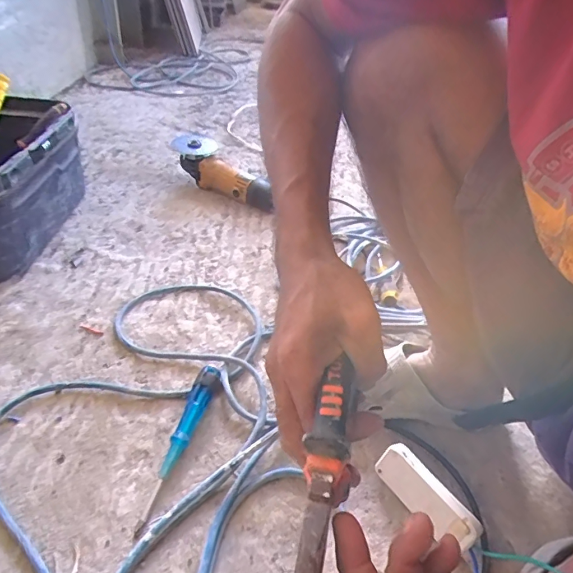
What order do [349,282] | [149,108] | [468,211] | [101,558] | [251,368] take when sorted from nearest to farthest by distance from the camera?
[349,282], [468,211], [101,558], [251,368], [149,108]

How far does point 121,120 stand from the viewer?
1133mm

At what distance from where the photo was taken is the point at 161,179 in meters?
0.96

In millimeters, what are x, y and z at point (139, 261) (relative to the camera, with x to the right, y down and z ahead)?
(-252, -43, 761)

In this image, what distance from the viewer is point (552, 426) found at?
36.3 centimetres

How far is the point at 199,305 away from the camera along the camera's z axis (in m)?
0.69

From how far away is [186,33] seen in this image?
5.120 feet

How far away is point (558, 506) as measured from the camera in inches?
18.97

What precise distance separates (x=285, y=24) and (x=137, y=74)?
1200 mm

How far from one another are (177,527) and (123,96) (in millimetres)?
1184

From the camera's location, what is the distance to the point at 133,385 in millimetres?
563

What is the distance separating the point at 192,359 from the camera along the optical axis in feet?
1.97

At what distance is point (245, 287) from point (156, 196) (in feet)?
1.06

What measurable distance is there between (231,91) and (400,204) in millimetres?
1137

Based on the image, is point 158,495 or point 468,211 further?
point 158,495

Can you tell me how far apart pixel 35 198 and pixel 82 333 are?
0.24 meters

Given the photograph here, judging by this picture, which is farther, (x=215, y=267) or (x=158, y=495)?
(x=215, y=267)

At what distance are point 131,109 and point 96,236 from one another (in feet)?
1.90

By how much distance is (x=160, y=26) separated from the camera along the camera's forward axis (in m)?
1.63

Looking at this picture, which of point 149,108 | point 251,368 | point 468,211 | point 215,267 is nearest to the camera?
point 468,211

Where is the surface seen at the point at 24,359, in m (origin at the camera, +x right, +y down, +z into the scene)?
(-0.342, 0.095, 0.579)

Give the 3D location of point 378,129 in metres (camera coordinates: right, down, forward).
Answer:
(0.073, -0.124, 0.351)
